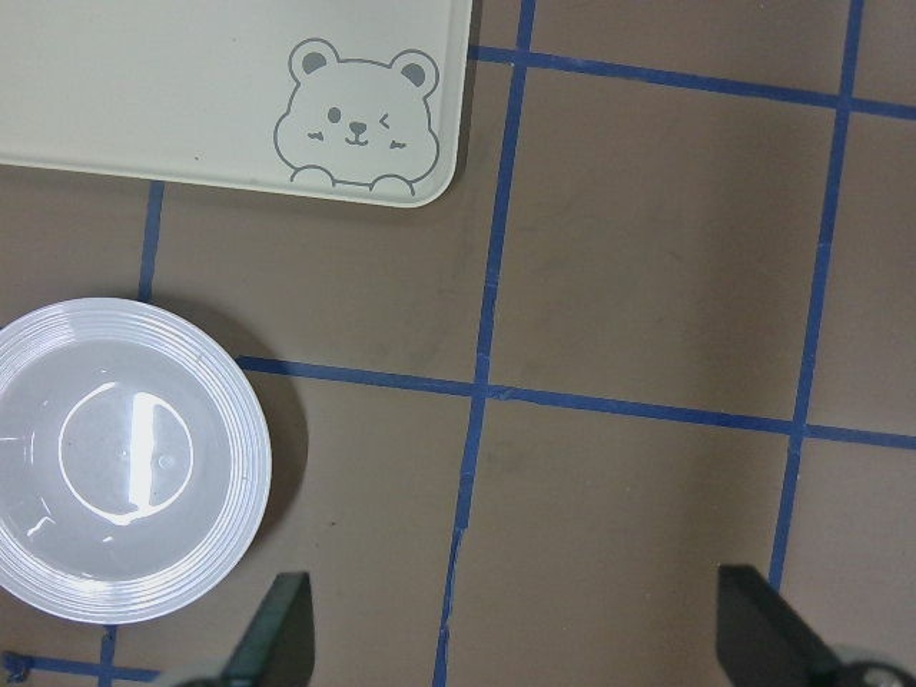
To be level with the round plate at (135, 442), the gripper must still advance 12.3 in.
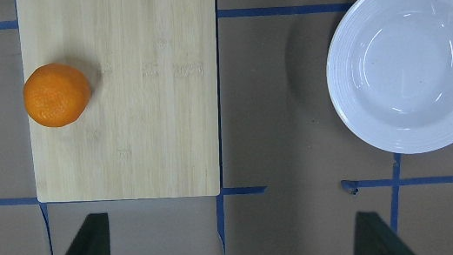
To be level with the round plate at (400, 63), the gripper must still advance 14.5 in.
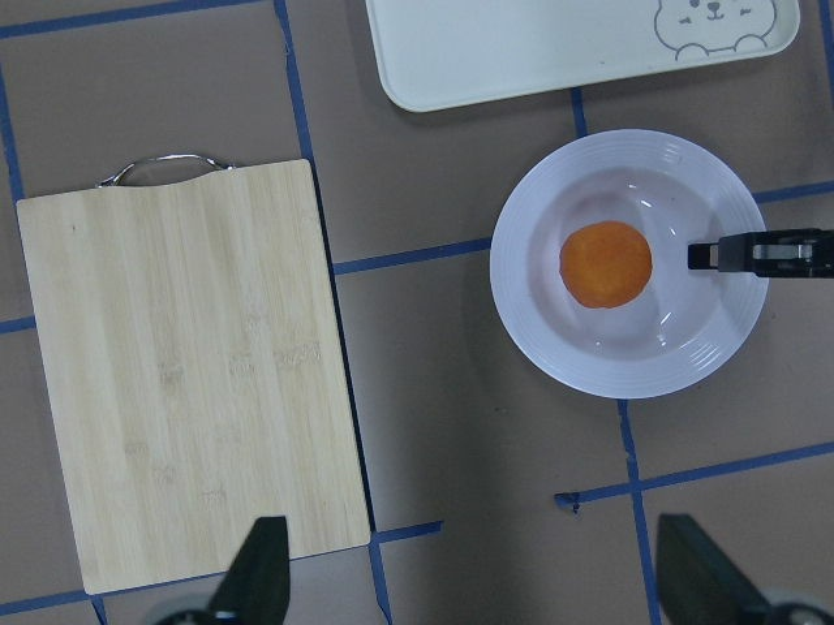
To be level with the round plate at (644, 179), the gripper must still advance 14.6 in.
